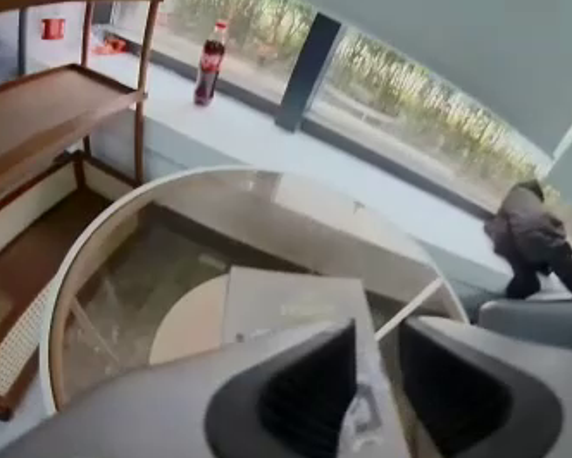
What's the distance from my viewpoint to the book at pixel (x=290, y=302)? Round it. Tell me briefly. Somewhere near 0.30 meters.
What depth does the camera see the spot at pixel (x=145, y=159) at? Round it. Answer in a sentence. It's about 0.72 meters away.
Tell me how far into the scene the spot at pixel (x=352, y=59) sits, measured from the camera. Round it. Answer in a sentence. The depth is 0.71 meters.
